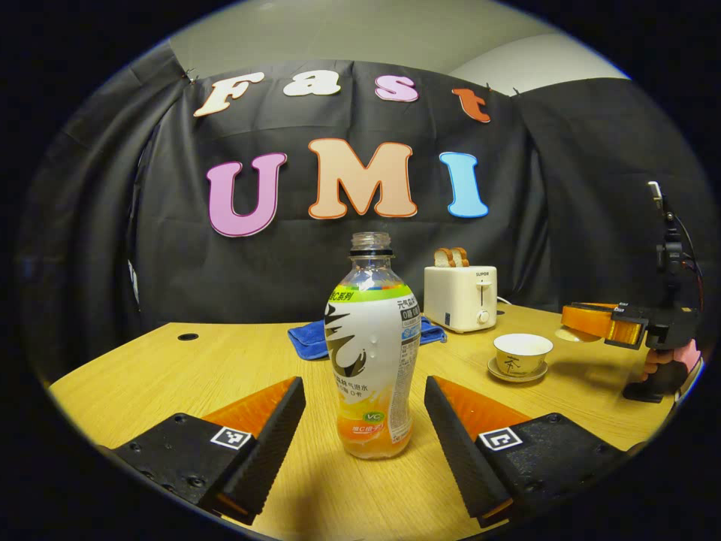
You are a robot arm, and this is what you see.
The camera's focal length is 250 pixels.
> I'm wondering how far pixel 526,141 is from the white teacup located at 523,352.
143.5 cm
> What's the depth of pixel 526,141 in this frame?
97.5 cm
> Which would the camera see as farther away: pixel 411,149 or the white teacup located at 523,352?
pixel 411,149
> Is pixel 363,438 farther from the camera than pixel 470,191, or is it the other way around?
pixel 470,191
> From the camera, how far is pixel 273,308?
84.8 cm
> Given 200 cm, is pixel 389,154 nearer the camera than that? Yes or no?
yes
